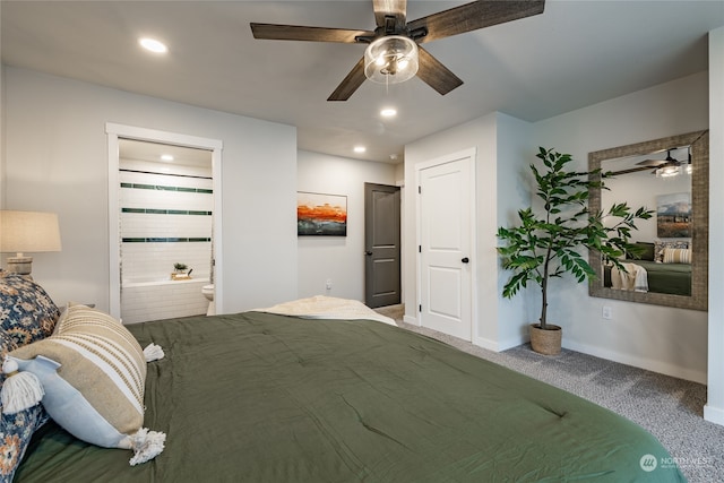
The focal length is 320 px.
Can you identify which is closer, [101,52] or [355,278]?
[101,52]

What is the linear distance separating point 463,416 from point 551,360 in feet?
9.18

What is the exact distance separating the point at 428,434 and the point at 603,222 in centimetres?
330

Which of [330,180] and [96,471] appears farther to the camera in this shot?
[330,180]

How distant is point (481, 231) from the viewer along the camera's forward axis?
3.47 meters

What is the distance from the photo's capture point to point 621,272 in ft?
9.97

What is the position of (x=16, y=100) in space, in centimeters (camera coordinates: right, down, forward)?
(-266, -109, 245)

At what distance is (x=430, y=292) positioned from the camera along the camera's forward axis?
4.07 m

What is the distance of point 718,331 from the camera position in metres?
2.04

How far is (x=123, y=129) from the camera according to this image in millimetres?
2814

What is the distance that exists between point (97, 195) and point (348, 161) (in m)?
3.33

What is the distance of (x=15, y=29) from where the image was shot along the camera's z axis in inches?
79.4

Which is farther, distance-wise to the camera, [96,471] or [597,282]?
[597,282]

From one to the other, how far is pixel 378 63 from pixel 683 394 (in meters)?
3.23

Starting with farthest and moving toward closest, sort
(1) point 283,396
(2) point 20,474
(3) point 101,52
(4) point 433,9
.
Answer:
1. (3) point 101,52
2. (4) point 433,9
3. (1) point 283,396
4. (2) point 20,474

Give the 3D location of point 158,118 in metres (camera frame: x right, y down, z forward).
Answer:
(-1.91, -1.16, 2.98)

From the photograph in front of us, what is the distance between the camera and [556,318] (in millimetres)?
3537

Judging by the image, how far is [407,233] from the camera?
14.5 ft

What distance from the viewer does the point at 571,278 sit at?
340 cm

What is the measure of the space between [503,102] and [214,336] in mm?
3164

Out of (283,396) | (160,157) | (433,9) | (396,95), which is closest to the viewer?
(283,396)

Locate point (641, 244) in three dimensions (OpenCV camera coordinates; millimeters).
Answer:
(2569, 31, 2916)

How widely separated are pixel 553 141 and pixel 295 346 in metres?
3.56
